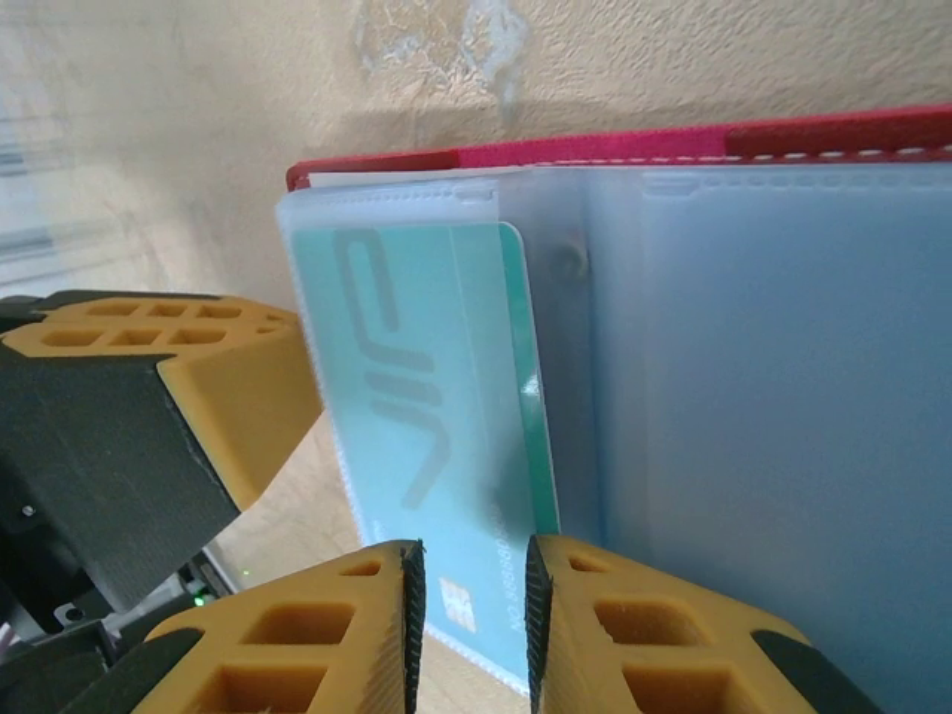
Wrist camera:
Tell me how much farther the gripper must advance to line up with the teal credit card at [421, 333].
1.8 cm

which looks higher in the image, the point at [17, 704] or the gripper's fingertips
the gripper's fingertips

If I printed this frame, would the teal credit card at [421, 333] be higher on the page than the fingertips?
yes

